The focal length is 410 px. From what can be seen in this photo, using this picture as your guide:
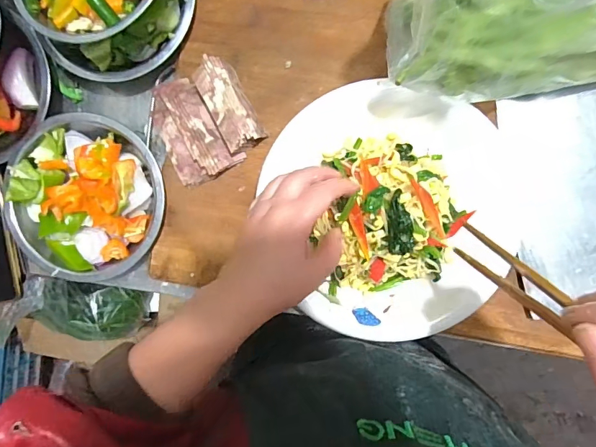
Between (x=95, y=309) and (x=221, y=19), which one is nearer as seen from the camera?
(x=221, y=19)

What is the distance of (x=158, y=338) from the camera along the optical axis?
0.913 feet

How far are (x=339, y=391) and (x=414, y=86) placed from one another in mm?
235

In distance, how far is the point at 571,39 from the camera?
0.962ft

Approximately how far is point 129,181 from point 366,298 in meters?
0.265

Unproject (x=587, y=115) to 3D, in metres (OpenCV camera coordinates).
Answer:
(0.278, -0.105, 0.409)

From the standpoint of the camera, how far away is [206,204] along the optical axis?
1.412 feet

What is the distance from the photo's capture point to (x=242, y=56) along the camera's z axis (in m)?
0.419

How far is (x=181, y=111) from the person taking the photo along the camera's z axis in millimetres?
400

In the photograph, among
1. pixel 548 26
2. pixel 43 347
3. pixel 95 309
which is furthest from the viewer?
pixel 43 347

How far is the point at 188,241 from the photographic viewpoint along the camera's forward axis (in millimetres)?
436

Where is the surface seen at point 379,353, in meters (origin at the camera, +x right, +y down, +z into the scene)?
(0.065, 0.103, 0.334)

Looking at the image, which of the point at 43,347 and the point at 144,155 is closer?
the point at 144,155

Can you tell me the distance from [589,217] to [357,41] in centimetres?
28.5

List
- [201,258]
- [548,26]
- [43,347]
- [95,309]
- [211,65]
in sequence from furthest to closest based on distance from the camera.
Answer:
[43,347]
[95,309]
[201,258]
[211,65]
[548,26]

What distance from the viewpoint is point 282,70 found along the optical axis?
0.417 m

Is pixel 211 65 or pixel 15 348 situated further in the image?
pixel 15 348

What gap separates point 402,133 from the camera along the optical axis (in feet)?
1.326

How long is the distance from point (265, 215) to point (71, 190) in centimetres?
21.7

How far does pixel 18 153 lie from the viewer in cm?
41.3

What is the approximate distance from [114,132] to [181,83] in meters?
0.085

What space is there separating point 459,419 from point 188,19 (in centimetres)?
40.9

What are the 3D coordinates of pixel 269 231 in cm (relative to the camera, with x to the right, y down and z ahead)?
(-2.1, 0.6, 30.0)
